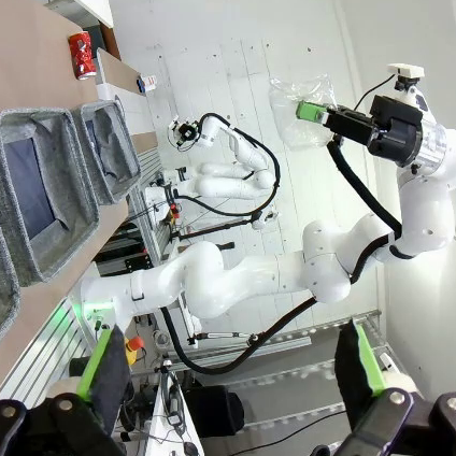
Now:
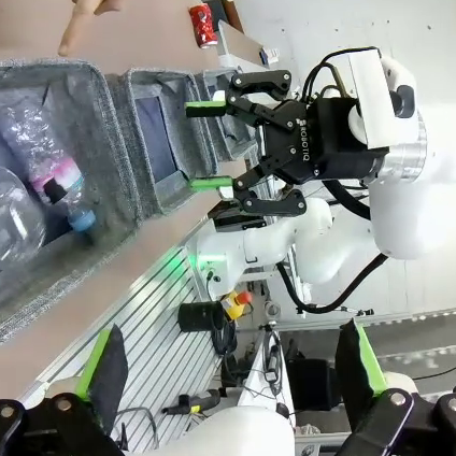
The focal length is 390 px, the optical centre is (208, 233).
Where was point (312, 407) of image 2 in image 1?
[215, 433]
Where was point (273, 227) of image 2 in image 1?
[161, 267]
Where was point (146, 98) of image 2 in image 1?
[19, 141]
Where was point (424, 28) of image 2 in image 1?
[304, 51]
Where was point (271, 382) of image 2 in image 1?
[175, 425]
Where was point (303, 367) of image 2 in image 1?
[201, 395]
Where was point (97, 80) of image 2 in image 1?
out of view
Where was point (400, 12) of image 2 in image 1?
[280, 35]
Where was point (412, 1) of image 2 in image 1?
[292, 24]
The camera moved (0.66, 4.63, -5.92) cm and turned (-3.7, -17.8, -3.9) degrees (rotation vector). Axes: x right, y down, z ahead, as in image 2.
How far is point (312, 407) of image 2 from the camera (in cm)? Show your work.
Same point in image 1: (215, 433)
Lens distortion: too large to triangulate
Estimated depth ≈ 258.3 cm
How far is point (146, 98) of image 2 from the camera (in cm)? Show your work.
Same point in image 1: (19, 141)
Lens distortion: too large to triangulate
Estimated depth ≈ 69.3 cm
